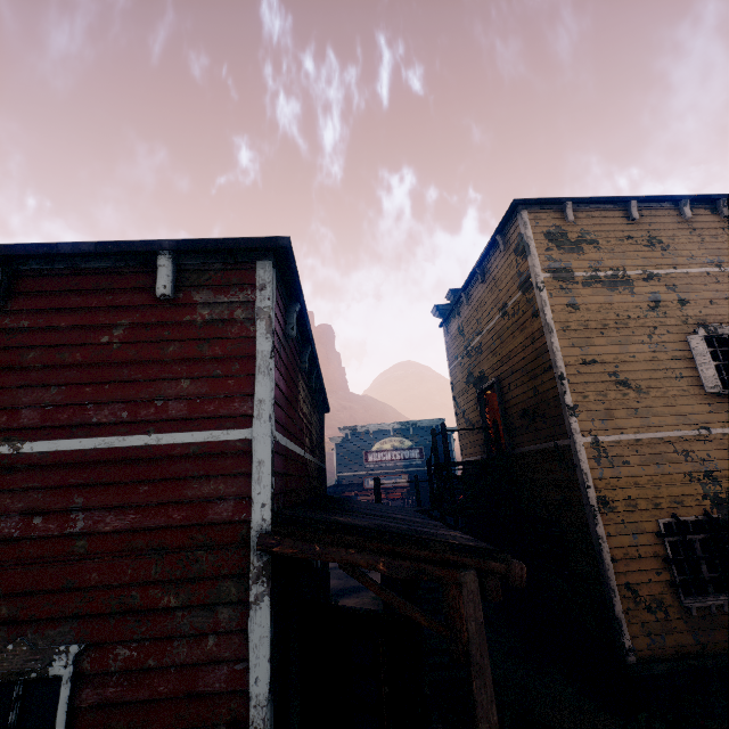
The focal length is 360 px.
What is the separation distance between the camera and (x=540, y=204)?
9.59 meters

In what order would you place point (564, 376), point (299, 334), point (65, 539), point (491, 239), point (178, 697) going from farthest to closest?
1. point (491, 239)
2. point (564, 376)
3. point (299, 334)
4. point (65, 539)
5. point (178, 697)

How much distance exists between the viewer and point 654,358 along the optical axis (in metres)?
8.47

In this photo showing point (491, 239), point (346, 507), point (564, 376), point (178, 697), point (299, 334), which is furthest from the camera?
point (491, 239)

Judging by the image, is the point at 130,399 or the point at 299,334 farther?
the point at 299,334

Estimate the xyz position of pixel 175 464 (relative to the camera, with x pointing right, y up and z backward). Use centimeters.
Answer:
(-183, -97, -353)

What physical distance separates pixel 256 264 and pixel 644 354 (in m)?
8.91

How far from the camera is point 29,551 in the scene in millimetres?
3260

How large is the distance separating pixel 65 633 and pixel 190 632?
1041mm

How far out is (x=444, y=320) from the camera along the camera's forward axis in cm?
1634

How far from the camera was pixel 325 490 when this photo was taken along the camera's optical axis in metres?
12.2

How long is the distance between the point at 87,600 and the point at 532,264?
996 centimetres

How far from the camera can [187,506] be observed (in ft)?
11.2

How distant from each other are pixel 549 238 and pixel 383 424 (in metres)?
23.4

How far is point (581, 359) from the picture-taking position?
27.5ft

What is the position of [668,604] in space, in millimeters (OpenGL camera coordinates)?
(5768, -4556, -6926)

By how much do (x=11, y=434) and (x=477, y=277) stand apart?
12.3 meters

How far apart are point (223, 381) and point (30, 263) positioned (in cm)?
263

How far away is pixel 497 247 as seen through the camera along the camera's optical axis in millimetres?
11055

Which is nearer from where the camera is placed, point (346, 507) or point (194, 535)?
point (194, 535)

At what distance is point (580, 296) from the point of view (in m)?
8.90

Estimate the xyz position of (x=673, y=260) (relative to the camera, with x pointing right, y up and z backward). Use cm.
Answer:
(792, 267, -934)

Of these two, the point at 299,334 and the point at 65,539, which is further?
the point at 299,334
